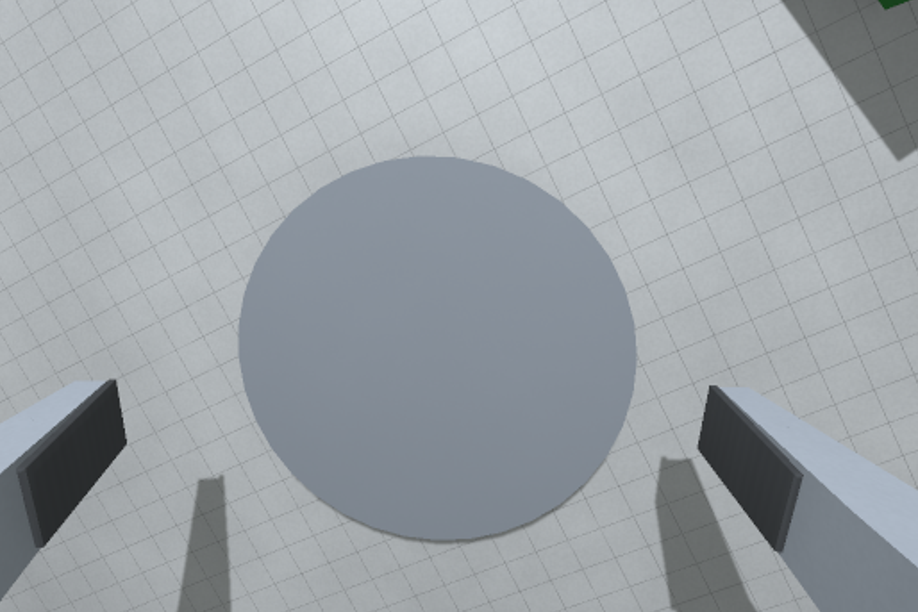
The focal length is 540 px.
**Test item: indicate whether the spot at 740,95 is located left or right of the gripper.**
right

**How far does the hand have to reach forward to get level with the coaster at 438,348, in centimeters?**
roughly 3.2 cm

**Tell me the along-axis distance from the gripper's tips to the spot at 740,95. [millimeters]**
roughly 36 mm

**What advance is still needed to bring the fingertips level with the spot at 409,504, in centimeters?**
roughly 2.7 cm

